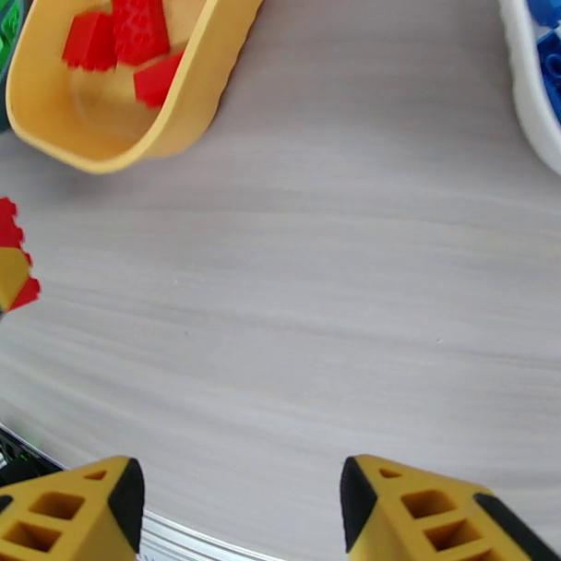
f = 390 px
- lateral and vertical gripper move to the yellow tray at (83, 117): left 12.8 cm, up 8.1 cm
- the yellow tray distance from lens: 25.7 cm
